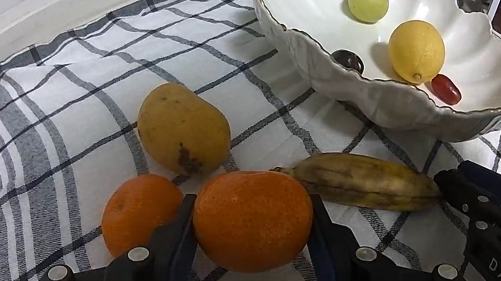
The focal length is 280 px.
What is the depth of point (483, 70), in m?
0.227
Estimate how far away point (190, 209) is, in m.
0.101
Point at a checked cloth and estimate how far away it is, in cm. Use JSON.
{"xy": [39, 111], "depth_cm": 20.2}
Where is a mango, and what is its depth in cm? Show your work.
Position in the image: (183, 127)
Opposite edges: (160, 165), (205, 100)
Apparent size = sqrt((205 - 160)**2 + (165 - 100)**2) = 79 px
Actual size ~ 4.6 cm
Distance = focal length * actual size / apparent size = 280 * 4.6 / 79 = 16.3 cm
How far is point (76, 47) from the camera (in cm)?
26.0
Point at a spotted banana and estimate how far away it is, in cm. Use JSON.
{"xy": [365, 187], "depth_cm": 14.3}
